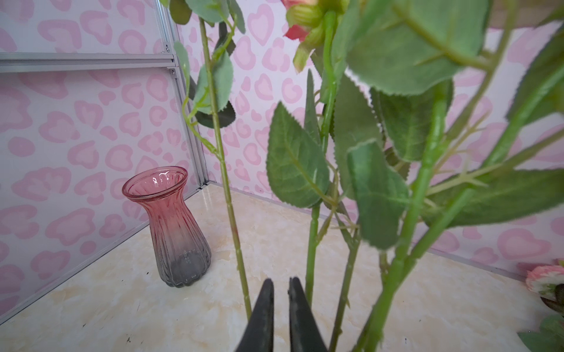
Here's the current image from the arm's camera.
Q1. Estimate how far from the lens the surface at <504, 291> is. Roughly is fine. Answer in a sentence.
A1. The surface at <504, 291> sits about 0.38 m away.

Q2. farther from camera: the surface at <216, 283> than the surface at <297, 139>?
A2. Yes

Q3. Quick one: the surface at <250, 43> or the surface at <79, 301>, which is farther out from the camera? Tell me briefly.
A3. The surface at <250, 43>.

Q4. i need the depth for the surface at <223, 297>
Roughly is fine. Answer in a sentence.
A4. I'd say 0.39 m.

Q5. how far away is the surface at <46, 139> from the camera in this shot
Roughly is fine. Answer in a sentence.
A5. Its depth is about 0.42 m.

